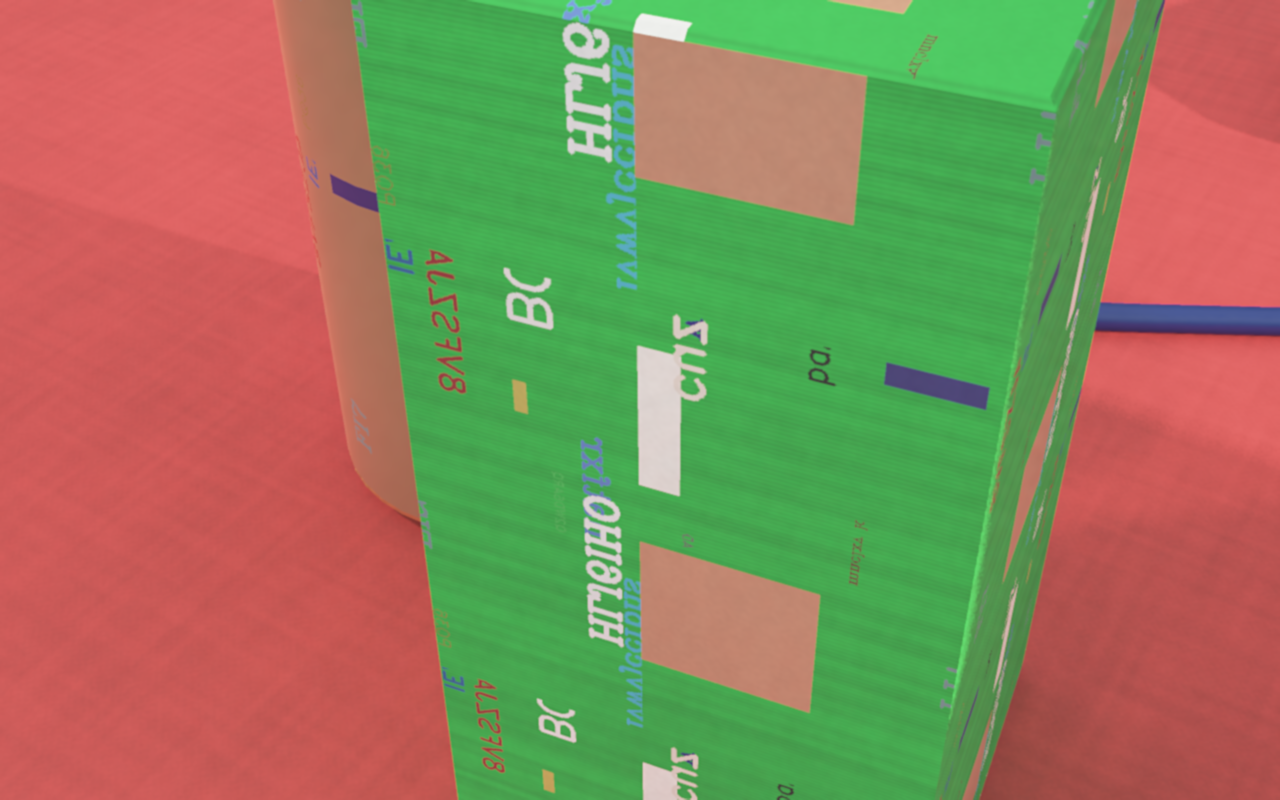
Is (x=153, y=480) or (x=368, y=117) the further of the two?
(x=153, y=480)

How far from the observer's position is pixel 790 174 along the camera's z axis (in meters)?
0.136

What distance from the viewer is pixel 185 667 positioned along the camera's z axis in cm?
28.9

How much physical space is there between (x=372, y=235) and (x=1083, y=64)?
160 mm

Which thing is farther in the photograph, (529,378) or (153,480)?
(153,480)

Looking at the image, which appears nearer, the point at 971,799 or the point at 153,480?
the point at 971,799

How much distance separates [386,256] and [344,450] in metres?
0.177

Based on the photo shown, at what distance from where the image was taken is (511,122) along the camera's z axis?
145 mm

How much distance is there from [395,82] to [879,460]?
2.26 inches

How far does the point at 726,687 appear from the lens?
0.182 meters

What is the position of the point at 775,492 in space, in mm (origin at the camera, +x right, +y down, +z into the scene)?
(14, 9, 160)

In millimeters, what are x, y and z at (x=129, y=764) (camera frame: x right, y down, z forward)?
(-87, 62, 272)

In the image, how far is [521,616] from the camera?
0.189 metres

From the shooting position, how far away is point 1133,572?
11.99 inches

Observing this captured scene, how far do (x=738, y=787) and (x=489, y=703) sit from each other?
3.4 cm

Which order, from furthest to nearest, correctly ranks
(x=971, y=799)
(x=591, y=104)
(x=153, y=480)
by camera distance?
(x=153, y=480)
(x=971, y=799)
(x=591, y=104)

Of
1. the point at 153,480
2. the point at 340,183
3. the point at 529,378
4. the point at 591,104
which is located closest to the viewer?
the point at 591,104

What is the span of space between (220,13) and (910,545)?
39.1 centimetres

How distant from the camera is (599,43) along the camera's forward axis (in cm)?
13.6

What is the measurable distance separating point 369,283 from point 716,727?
0.122 metres

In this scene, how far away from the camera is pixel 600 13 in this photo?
0.135 metres

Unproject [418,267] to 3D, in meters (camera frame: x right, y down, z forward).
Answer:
(-0.022, -0.013, 0.161)

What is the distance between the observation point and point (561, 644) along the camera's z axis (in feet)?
0.620
